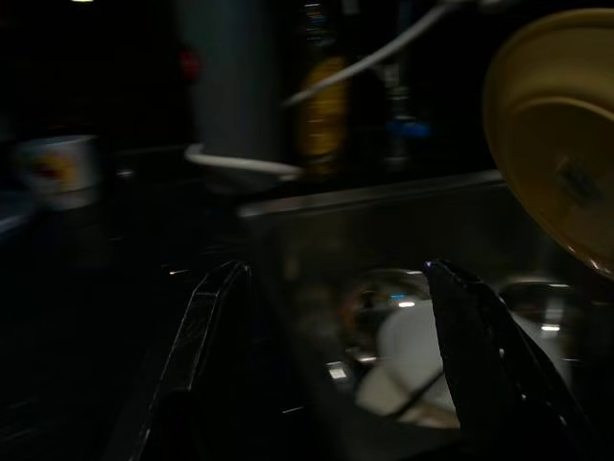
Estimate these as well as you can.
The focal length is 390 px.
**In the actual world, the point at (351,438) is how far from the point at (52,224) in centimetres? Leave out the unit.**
41.5

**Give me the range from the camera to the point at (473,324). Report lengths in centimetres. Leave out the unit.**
7.9

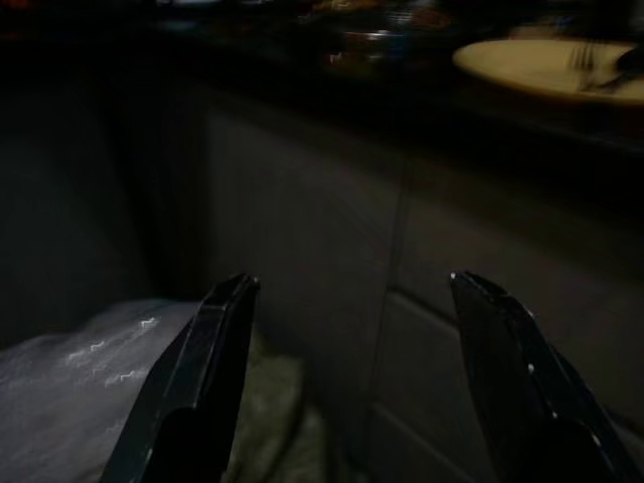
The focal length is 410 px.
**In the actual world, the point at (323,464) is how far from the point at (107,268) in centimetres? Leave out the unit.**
54.8

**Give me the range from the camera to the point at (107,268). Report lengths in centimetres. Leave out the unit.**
80.9

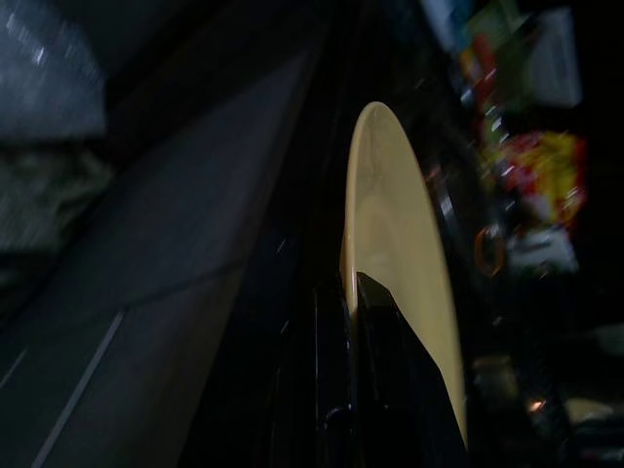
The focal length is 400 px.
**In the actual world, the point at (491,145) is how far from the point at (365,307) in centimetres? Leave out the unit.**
62.4

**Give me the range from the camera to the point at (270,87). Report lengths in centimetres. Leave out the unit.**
49.9

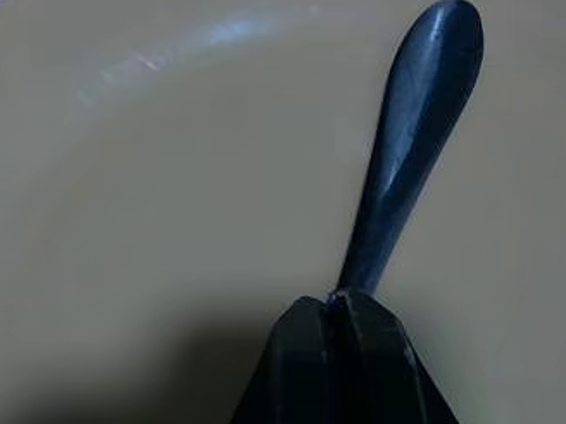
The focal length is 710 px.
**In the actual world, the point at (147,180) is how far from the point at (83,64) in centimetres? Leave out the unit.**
3.1

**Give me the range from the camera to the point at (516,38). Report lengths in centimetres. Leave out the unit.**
14.4

